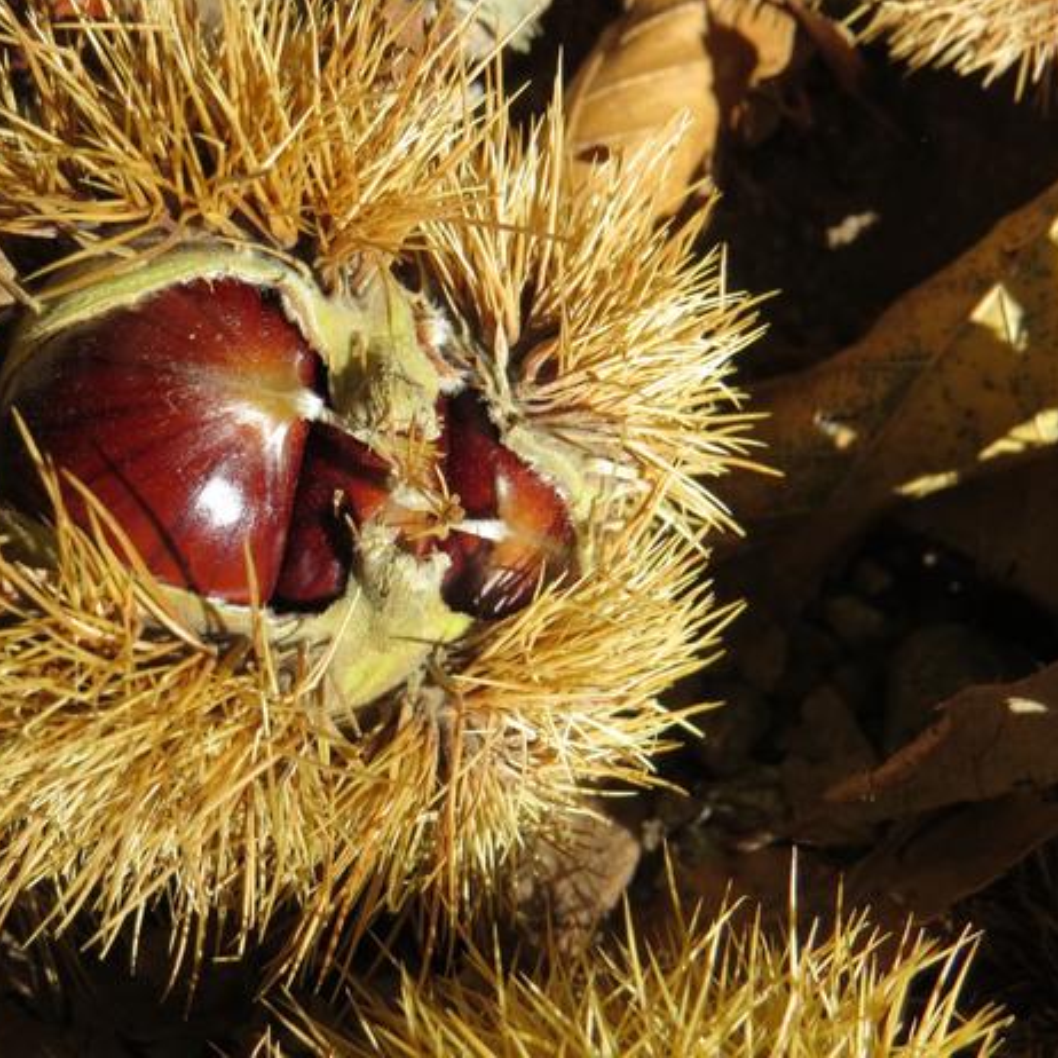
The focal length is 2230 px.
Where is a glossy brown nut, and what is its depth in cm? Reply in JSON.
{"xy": [184, 429], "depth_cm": 18.7}
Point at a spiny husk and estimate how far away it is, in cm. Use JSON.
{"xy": [177, 717], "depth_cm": 18.3}
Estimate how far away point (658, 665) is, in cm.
20.8
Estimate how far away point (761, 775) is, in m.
0.253
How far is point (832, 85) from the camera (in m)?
0.275
